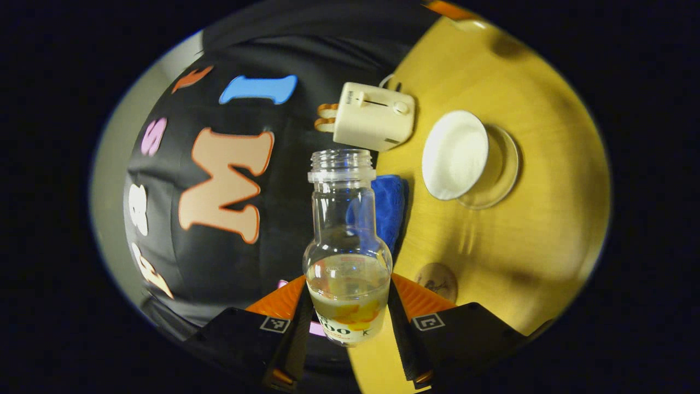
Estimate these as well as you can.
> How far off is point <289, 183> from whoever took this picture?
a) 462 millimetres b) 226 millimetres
a
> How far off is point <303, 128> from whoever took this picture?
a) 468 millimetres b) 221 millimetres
a
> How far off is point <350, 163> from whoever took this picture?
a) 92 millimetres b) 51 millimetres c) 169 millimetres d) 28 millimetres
a
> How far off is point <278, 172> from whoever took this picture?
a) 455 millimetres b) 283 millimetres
a
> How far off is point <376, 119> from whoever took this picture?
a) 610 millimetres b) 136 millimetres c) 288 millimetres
c
